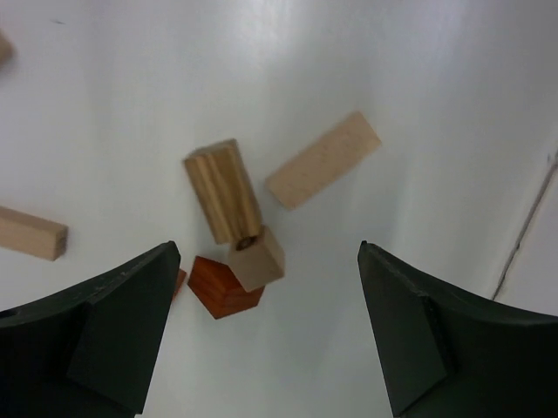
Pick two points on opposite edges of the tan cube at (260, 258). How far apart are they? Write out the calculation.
True size ≈ 3.9 cm
Opposite edges: (235, 276), (280, 245)
Size in the image = √((280 - 235)² + (276 - 245)²) = 55 px
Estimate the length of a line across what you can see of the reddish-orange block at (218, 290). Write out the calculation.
True size ≈ 5.3 cm
Opposite edges: (190, 274), (249, 308)
Size in the image = √((249 - 190)² + (308 - 274)²) = 68 px
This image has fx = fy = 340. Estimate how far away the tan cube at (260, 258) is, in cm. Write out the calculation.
Depth = focal length × true size / size in the image = 340 × 3.9 / 55 = 24.1 cm
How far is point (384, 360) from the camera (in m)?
0.117
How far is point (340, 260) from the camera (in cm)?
25.9
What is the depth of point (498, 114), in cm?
21.7
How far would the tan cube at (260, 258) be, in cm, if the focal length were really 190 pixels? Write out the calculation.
Depth = focal length × true size / size in the image = 190 × 3.9 / 55 = 13.5 cm
